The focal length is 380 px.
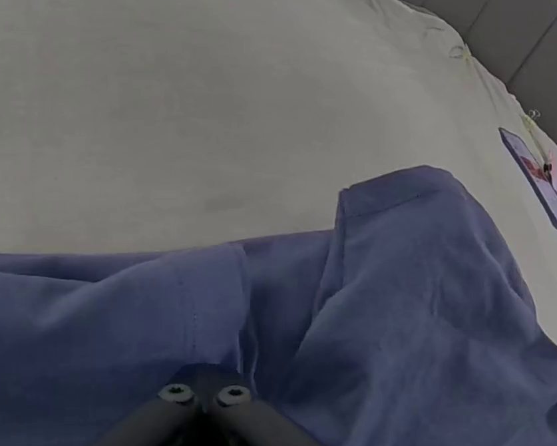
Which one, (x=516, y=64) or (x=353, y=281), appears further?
(x=516, y=64)

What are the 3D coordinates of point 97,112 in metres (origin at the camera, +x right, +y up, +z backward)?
(-0.093, 0.058, -0.176)

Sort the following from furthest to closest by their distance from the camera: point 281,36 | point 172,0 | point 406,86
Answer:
point 406,86, point 281,36, point 172,0

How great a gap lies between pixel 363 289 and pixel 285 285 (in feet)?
0.10

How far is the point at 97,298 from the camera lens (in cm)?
10.8

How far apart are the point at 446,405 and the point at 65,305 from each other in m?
0.15

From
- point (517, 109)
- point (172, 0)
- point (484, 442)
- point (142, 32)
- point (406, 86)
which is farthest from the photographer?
point (517, 109)

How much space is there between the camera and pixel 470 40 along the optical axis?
26.80 inches

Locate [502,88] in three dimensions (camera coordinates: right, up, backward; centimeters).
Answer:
(41.3, 23.1, -58.7)

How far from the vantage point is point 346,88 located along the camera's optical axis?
0.33 meters

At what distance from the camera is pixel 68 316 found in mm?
102

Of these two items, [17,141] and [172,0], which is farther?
[172,0]

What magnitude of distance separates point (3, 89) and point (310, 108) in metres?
0.21

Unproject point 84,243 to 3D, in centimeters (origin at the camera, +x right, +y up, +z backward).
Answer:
(-7.4, -0.9, -13.2)

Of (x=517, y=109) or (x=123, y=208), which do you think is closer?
(x=123, y=208)

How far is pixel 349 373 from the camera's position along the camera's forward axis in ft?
0.43

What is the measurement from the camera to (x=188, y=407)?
8.3cm

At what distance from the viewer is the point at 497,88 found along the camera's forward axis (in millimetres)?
587

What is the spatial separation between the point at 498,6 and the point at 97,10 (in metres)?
0.76

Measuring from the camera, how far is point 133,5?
0.873 feet

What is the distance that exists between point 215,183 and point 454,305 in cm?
12.6

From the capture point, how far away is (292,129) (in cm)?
24.5

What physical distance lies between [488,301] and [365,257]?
2.59 inches
